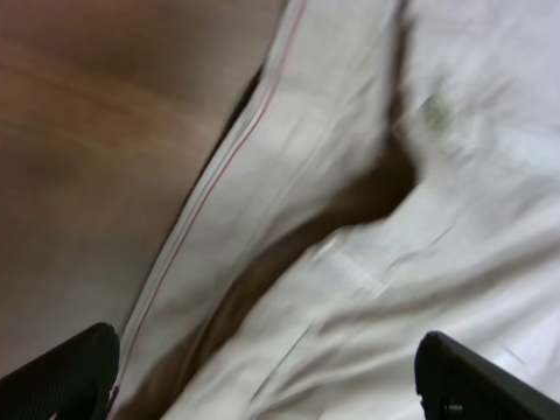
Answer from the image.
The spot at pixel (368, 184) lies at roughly 7.8 in from the camera.
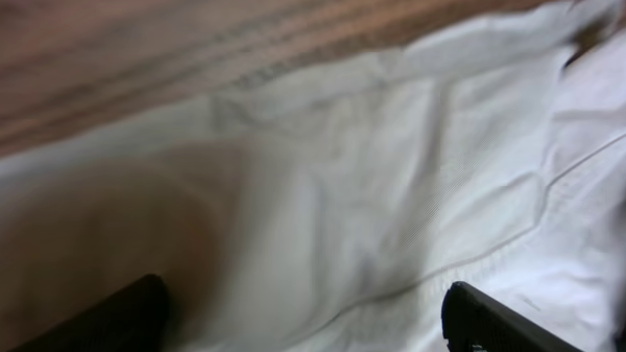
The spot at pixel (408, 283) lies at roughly 7.0 in from the camera.
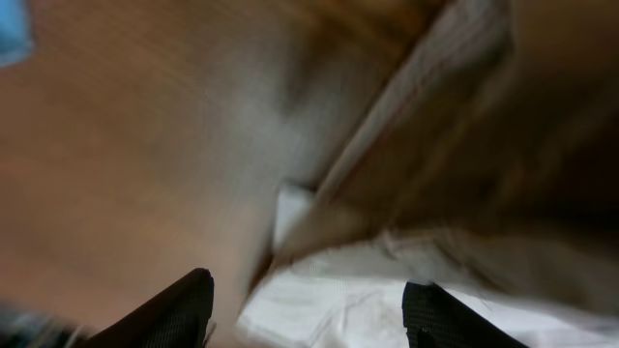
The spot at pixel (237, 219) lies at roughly 6.4 in from the camera.
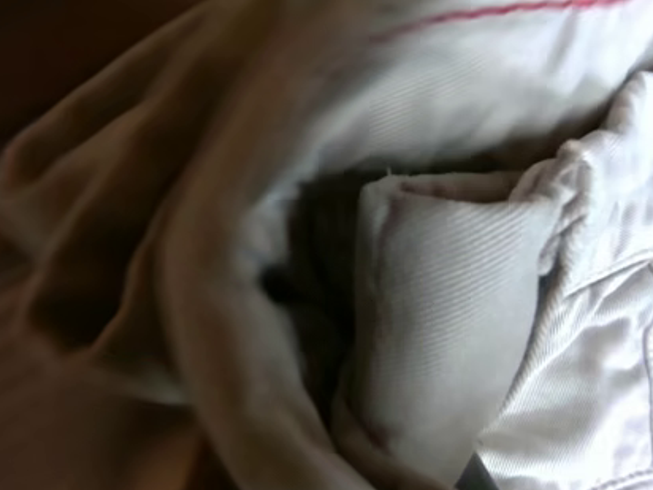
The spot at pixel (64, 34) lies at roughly 3.2 in from the camera.
